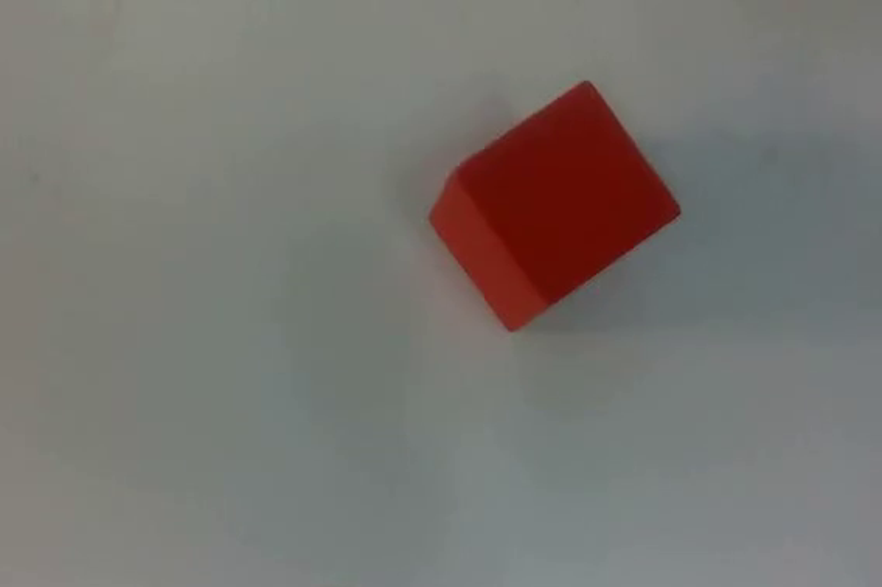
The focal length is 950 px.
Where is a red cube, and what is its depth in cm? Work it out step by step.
Pixel: (562, 194)
Opposite edges: (463, 266), (634, 144)
Size in pixels = √((634 − 463)² + (266 − 144)²) = 210 px
Physical size ≈ 6.4 cm
Distance from the camera = focal length × physical size ÷ size in pixels = 950 × 6.4 ÷ 210 = 29.0 cm
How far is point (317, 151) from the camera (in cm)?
31.8
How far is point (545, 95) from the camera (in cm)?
32.8
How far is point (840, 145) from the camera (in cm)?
33.8
